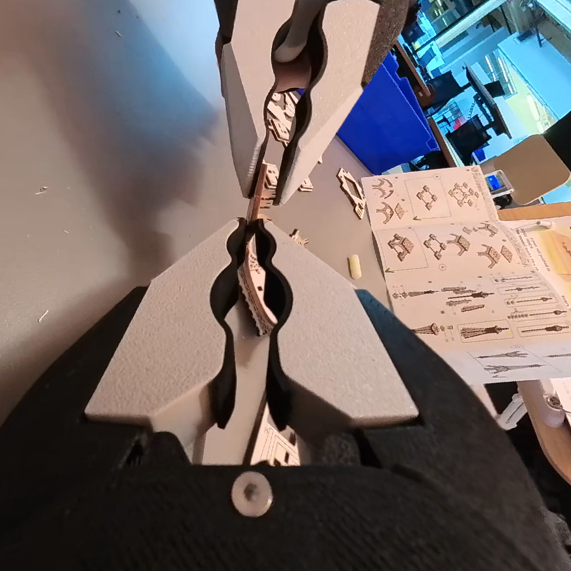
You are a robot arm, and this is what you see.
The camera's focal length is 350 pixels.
In the comparison between the point at 407,248 and the point at 286,263, the closer to the camera is the point at 286,263.
The point at 180,205 is at a depth of 20.3 centimetres.
From the lens, the point at 517,189 is about 183.0 centimetres away.
The photo places the point at 163,301 at a depth of 8.8 centimetres.
From where the picture was taken, the point at 308,392 is about 7.1 centimetres away.
In the real scene, the point at 286,263 and the point at 308,392 are separated by 4.4 centimetres, point to point.
The straight-line distance between the point at 407,248 and the point at 163,301 is 41.0 centimetres.
